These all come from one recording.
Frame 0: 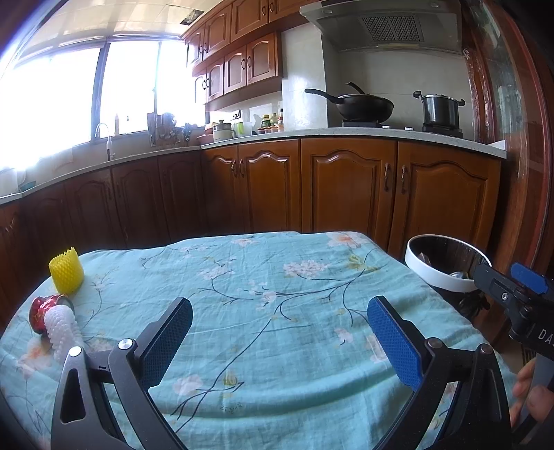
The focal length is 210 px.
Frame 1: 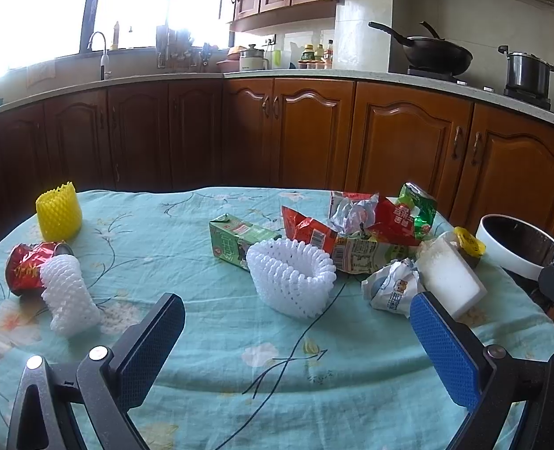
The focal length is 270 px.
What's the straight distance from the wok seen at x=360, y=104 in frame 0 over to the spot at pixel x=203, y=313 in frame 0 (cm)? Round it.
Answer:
106 cm
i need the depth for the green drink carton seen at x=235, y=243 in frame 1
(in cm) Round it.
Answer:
35 cm
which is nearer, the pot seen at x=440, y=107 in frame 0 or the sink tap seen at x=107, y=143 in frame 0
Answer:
The pot
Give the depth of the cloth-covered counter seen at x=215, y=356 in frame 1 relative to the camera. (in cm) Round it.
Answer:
24 cm
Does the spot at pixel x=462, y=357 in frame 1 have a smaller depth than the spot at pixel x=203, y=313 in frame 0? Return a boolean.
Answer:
True
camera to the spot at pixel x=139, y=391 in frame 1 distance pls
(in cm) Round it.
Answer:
7 cm
